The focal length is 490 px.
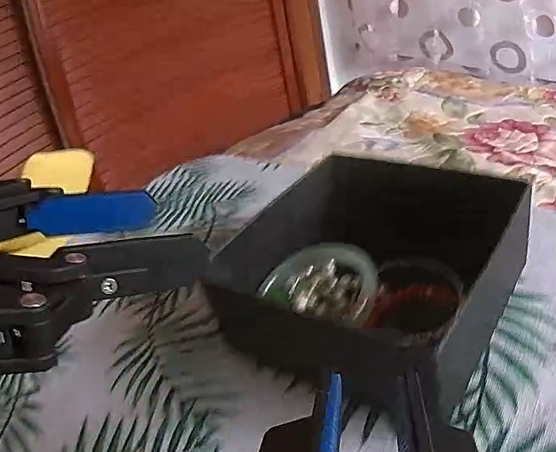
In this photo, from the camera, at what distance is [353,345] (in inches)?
7.24

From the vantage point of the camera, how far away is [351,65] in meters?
2.326

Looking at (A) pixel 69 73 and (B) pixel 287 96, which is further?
(B) pixel 287 96

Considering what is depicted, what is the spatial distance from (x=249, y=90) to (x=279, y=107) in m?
0.139

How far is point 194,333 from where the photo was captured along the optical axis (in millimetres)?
285

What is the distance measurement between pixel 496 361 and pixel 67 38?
0.942 metres

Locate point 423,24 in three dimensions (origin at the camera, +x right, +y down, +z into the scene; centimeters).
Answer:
(61.3, -91.5, 198.9)

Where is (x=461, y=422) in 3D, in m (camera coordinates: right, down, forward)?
(0.077, 0.085, 0.188)

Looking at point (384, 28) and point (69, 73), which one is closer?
point (69, 73)

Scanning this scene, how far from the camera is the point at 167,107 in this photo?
43.30 inches

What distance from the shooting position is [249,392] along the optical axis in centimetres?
23.6

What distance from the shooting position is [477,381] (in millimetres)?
204

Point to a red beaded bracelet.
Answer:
(419,291)

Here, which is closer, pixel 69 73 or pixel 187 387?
pixel 187 387

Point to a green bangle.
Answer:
[324,257]

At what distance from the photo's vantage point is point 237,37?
4.009 ft

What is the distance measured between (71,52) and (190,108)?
35.0 centimetres

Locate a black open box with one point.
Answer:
(499,240)

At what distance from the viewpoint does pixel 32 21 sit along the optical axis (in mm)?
781

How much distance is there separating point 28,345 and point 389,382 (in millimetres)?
134
